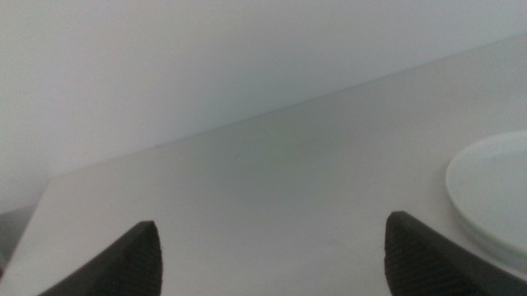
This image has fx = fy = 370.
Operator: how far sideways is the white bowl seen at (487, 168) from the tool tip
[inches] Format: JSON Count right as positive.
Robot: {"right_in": 9.6}
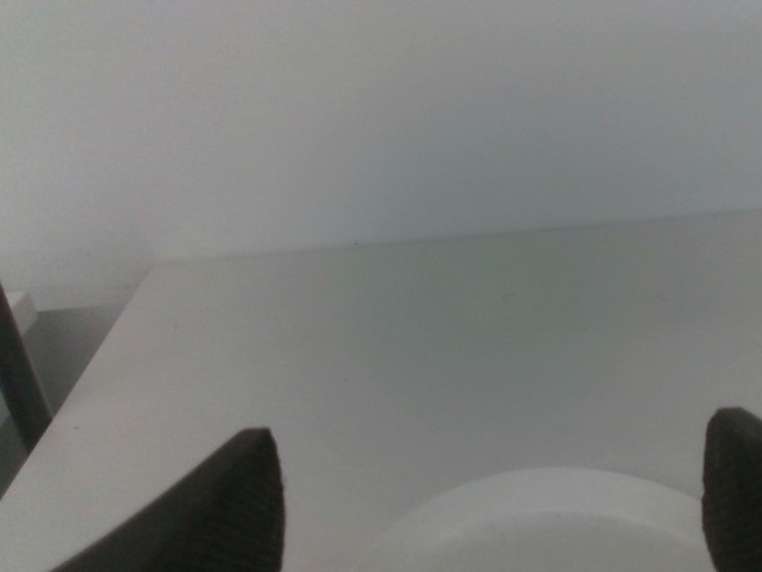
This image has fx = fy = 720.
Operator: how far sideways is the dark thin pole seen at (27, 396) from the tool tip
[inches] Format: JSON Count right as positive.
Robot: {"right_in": -10.5}
